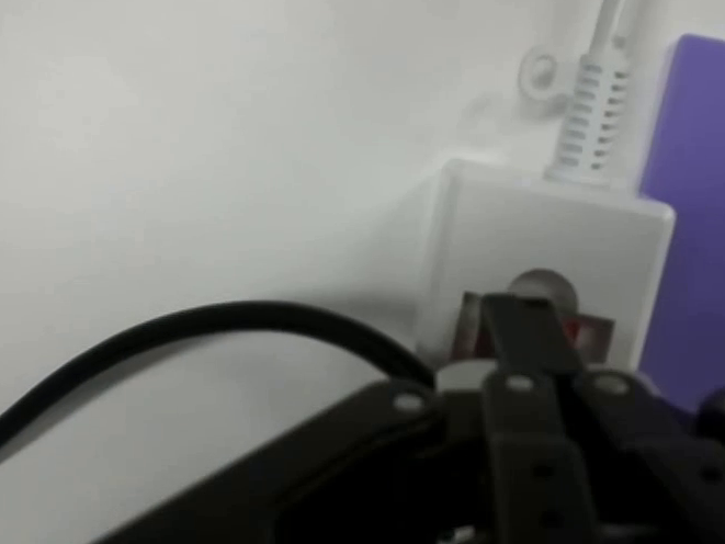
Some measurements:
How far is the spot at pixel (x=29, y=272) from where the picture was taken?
215 mm from the camera.
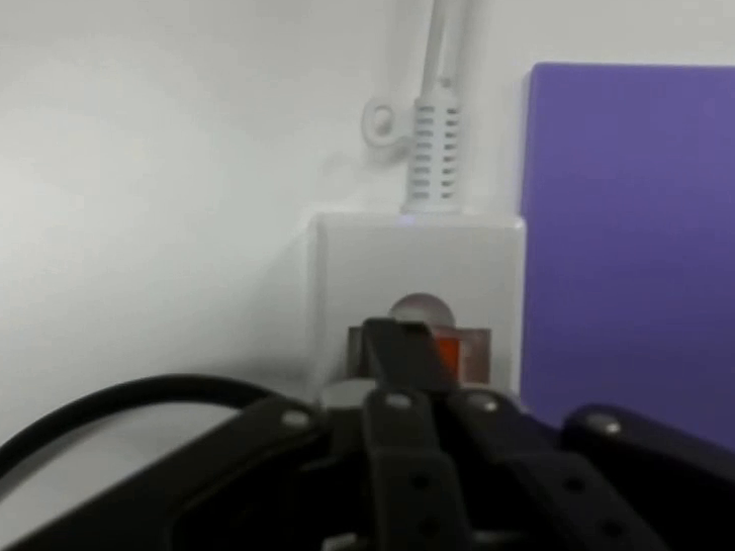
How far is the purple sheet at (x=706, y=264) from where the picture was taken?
220 mm from the camera.
